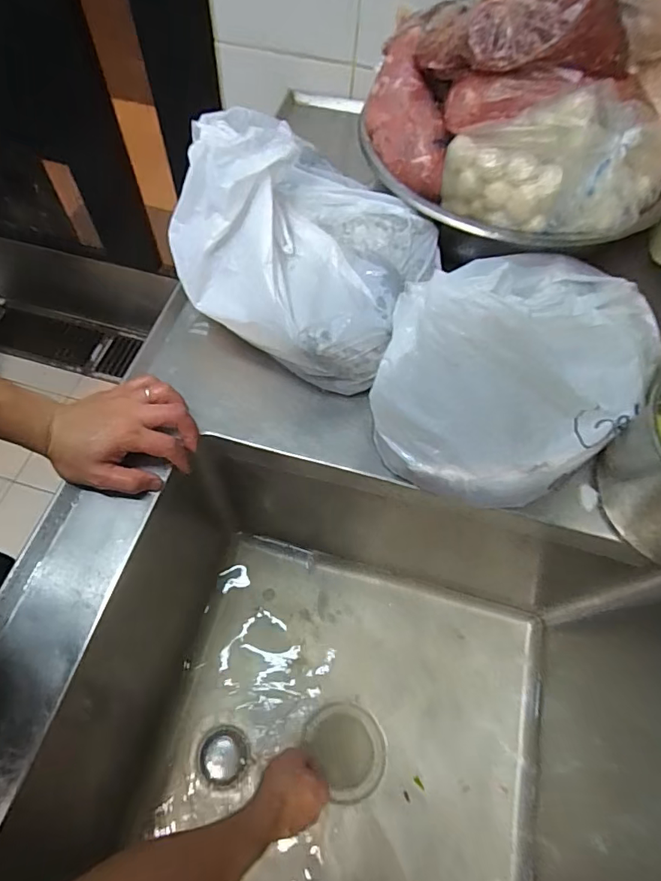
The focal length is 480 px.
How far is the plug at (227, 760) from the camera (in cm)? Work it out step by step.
Edge pixels: (223, 726), (223, 788)
Actual size ≈ 8.5 cm
Apparent size = 788 − 726 = 62 px
Distance = focal length × actual size ÷ apparent size = 480 × 8.5 ÷ 62 = 65.8 cm
